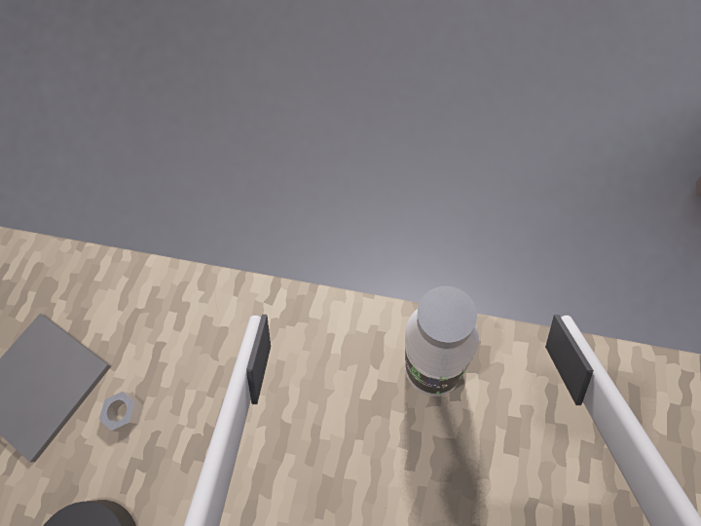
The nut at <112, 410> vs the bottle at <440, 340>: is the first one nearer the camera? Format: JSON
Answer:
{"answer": false}
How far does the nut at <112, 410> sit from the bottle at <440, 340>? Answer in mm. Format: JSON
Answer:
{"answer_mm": 283}
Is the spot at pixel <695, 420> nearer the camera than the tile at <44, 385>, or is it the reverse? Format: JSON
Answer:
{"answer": "spot at pixel <695, 420>"}
